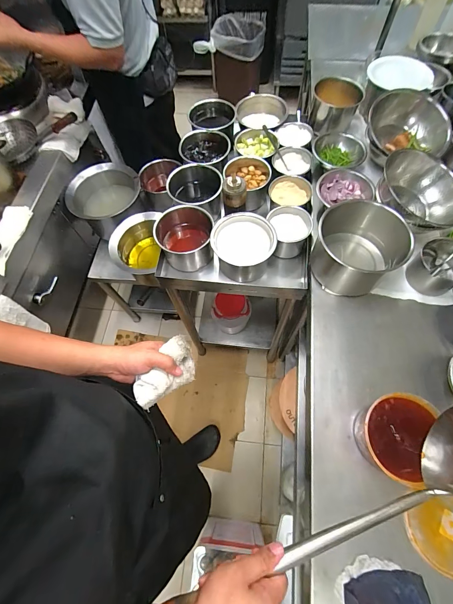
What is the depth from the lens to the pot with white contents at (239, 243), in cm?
74.8
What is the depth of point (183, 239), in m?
0.720
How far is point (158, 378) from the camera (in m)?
0.474
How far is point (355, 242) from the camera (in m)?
0.575
